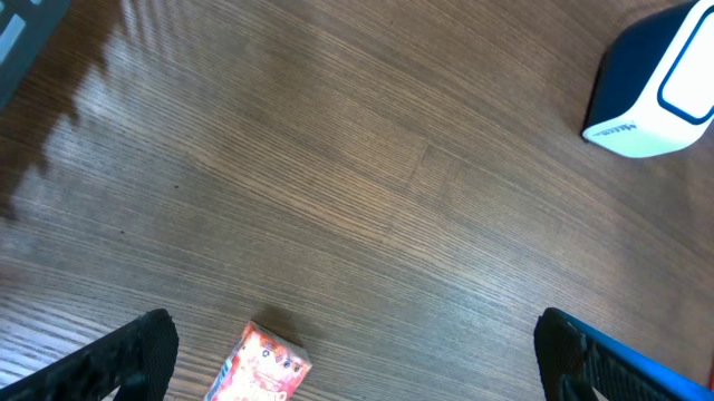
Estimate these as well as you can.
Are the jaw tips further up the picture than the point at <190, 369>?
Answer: Yes
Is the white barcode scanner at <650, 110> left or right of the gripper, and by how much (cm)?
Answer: 25.3 centimetres to the right
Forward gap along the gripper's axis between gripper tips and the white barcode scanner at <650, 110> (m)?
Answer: About 0.242 metres
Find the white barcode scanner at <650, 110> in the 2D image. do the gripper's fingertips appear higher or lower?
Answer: Lower
